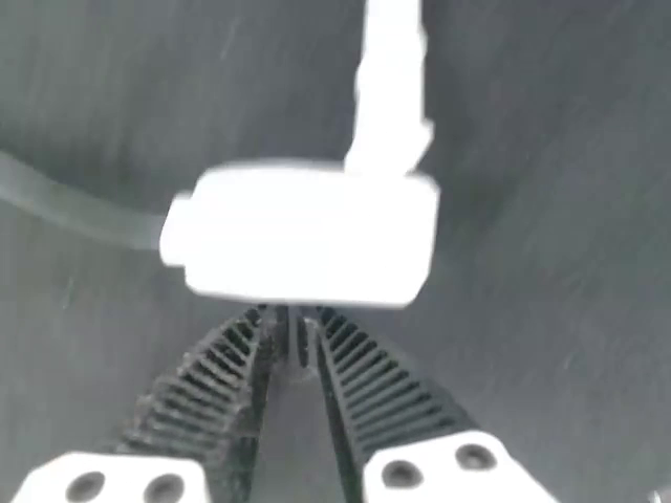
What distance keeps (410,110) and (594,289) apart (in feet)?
0.256

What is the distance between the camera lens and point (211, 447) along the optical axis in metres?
0.081

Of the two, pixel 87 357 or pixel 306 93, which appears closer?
pixel 306 93

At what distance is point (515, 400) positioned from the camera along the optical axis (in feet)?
0.498

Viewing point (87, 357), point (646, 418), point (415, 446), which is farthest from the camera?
point (646, 418)

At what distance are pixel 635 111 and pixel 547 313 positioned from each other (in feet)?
0.195

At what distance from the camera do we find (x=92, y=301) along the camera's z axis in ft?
0.431

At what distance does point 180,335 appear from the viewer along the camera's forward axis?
0.136 m

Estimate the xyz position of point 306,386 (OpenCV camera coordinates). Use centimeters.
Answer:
(-0.7, 4.3, 14.4)

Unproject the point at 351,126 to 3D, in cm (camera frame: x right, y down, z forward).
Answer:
(0.6, -3.0, 11.9)

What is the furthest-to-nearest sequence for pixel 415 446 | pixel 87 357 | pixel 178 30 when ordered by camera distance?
pixel 87 357
pixel 178 30
pixel 415 446

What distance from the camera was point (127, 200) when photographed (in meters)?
0.122

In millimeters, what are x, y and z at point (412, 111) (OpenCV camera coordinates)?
(20, -32, 114)

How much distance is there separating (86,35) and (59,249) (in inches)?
2.14

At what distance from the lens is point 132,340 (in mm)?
136

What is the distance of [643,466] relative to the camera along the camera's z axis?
0.165 metres

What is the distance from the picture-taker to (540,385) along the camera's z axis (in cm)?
15.0

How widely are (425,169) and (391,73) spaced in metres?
0.026

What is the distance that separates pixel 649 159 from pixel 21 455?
202 millimetres

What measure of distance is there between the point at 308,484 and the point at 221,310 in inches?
2.74

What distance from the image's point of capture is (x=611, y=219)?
0.433 ft

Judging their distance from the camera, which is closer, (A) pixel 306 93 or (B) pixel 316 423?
(A) pixel 306 93

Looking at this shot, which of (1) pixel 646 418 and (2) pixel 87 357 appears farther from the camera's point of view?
(1) pixel 646 418
